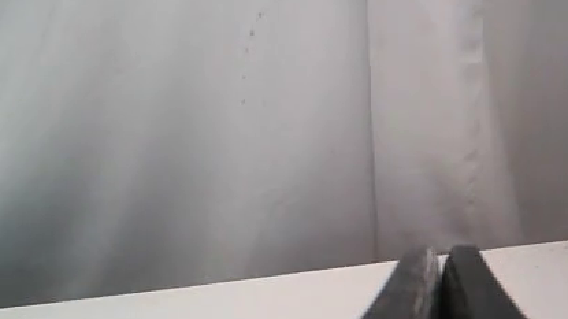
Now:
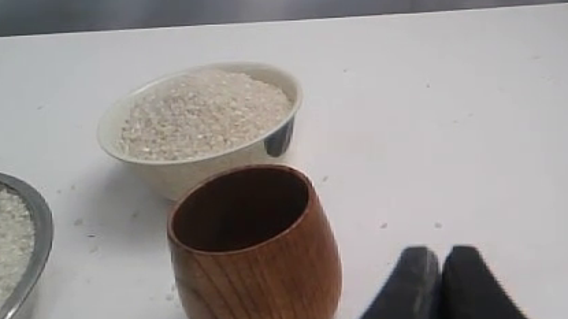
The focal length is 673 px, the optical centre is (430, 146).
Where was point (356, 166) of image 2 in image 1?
out of view
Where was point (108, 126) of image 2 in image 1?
out of view
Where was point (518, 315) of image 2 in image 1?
on the gripper
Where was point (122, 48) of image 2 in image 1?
out of view
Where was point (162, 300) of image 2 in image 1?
out of view
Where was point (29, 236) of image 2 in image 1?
out of view
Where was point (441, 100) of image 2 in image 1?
out of view
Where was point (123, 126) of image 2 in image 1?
out of view
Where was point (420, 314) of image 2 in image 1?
on the gripper
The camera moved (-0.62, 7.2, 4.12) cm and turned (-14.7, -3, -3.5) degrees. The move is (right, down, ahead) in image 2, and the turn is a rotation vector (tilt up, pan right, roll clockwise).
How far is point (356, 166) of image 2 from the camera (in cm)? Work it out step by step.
Match in image 1: out of view, so can't triangulate
Estimated depth ≈ 46.2 cm
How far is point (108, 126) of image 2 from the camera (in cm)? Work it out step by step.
Match in image 1: out of view, so can't triangulate
Estimated depth ≈ 43.8 cm
